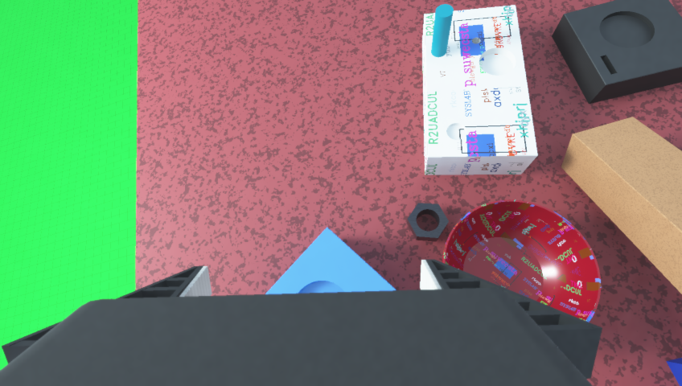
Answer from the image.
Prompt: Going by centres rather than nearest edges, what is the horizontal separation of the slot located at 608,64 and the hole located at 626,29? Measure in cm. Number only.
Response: 5

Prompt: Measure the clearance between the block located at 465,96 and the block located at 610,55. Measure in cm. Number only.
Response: 5

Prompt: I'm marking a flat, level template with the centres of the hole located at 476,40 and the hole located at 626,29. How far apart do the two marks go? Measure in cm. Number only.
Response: 14

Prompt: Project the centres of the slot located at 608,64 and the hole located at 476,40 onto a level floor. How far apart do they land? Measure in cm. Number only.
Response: 12

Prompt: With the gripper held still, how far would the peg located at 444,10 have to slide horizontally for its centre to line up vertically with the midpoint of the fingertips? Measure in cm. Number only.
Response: 25

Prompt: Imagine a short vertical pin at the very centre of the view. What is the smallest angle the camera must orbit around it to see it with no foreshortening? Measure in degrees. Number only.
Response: 68

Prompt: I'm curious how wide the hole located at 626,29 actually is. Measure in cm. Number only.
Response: 5

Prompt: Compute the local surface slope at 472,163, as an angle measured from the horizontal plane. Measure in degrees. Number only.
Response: 90

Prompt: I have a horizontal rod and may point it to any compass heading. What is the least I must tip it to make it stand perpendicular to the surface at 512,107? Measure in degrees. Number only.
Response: 90

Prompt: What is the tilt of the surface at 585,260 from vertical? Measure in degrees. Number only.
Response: 8

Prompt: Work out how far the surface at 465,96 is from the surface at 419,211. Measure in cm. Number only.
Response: 12

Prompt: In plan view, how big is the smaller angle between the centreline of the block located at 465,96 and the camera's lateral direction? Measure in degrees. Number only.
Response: 86

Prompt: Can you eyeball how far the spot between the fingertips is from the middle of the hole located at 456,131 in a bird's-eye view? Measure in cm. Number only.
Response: 17

